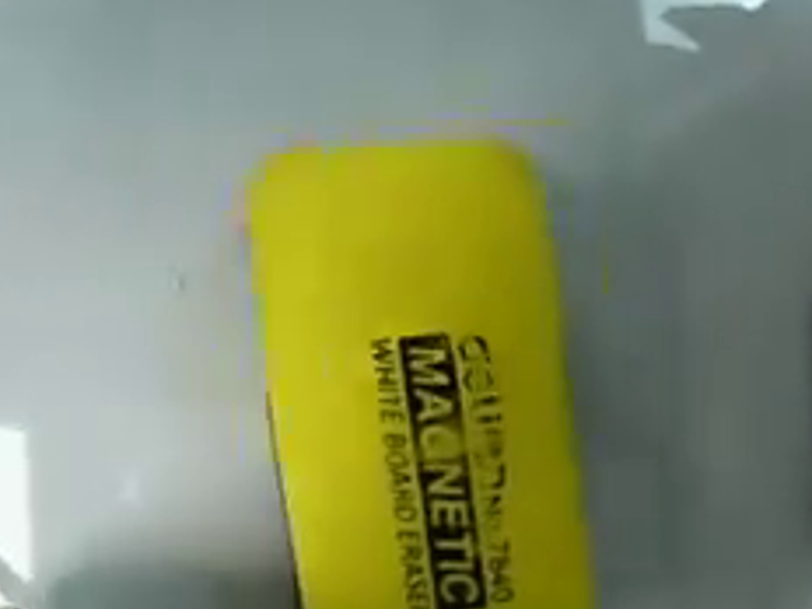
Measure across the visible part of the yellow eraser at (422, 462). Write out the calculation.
Real size ≈ 4.8 cm
Edges: (281, 478), (573, 445)
Apparent size = √((573 - 281)² + (478 - 445)²) = 294 px
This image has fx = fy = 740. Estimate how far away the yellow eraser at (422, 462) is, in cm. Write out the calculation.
Distance from the camera = focal length · real size / apparent size = 740 · 4.8 / 294 = 12.1 cm
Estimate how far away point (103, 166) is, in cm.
13.4
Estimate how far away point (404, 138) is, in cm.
14.8
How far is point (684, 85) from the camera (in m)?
0.165
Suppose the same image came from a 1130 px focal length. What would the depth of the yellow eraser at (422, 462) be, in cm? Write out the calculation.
Distance from the camera = focal length · real size / apparent size = 1130 · 4.8 / 294 = 18.4 cm
